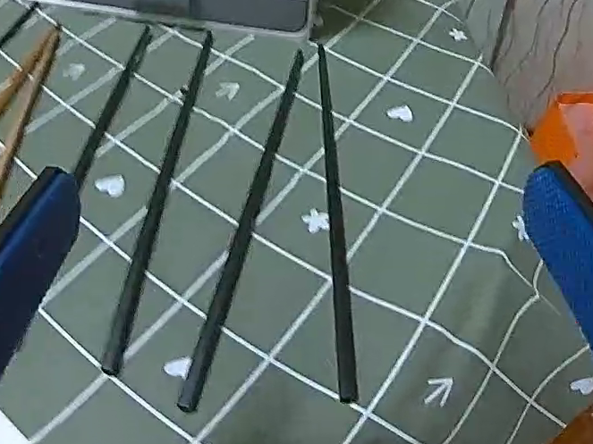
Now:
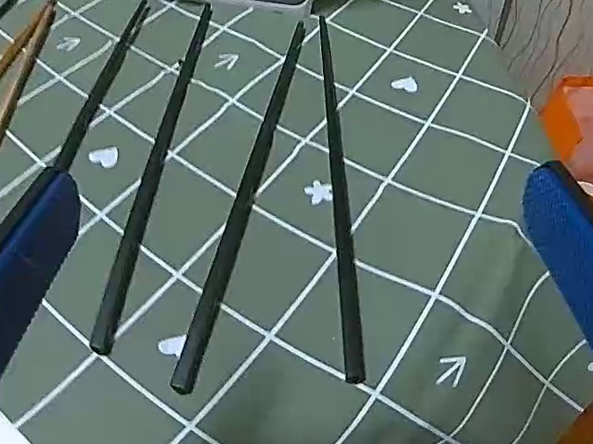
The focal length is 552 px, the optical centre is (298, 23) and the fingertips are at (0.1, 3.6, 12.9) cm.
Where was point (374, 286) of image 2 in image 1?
[367, 312]
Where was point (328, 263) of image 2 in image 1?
[324, 290]
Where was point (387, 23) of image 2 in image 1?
[384, 50]
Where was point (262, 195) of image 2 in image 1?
[262, 223]
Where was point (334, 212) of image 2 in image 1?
[330, 240]
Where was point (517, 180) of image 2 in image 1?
[507, 205]
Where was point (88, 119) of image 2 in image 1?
[94, 147]
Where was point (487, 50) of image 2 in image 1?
[480, 77]
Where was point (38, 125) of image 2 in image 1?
[47, 153]
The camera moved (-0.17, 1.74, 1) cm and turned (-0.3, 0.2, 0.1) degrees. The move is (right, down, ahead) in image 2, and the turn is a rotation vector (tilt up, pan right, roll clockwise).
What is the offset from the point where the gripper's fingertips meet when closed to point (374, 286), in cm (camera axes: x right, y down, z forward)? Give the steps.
Match in image 1: (367, 312)
Lens distortion: too large to triangulate
Depth ≈ 21.3 cm
Right of the camera ≈ 3.2 cm
Down from the camera ≈ 11.2 cm
From the fingertips = (right, down, depth) - fingertips = (3.2, 11.2, 21.3) - (0.1, 3.6, 12.9) = (3.1, 7.6, 8.4) cm
Would closing now pinch that exact spot? no
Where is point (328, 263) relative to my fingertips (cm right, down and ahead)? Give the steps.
Match in image 1: (324, 290)
Lens distortion: too large to triangulate
Depth ≈ 22.4 cm
Right of the camera ≈ 1.3 cm
Down from the camera ≈ 10.5 cm
From the fingertips = (right, down, depth) - fingertips = (1.3, 10.5, 22.4) - (0.1, 3.6, 12.9) = (1.2, 6.9, 9.5) cm
Would closing now pinch that exact spot? no
